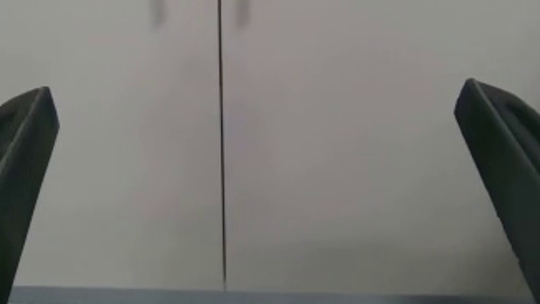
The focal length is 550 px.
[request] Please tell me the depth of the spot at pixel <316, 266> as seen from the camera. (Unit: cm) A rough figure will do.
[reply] 71 cm or so.
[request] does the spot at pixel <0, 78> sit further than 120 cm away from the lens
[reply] Nope
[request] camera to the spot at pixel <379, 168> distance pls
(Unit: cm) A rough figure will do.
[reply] 61 cm, roughly.
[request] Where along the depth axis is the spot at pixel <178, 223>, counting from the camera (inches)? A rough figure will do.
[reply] Approximately 26 in.
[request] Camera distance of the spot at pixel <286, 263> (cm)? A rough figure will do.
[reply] 70 cm from the camera.
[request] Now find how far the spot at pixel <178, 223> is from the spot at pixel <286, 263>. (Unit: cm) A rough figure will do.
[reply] About 15 cm.
